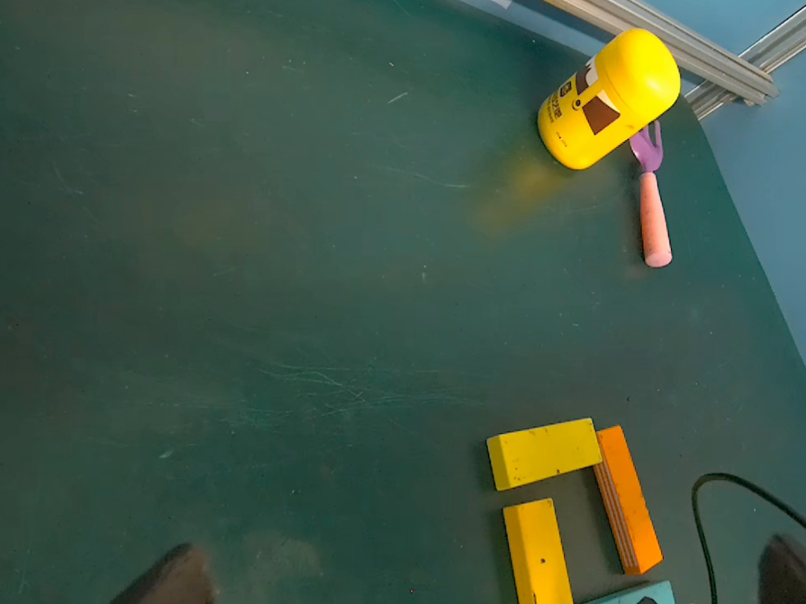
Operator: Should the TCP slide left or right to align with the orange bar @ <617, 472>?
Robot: right
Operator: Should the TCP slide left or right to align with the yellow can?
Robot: right
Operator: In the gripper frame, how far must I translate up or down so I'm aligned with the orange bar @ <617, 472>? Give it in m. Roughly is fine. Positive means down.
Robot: 0.22
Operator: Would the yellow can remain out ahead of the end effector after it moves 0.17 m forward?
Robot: Yep
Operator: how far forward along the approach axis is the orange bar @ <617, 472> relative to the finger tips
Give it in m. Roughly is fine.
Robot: 0.20
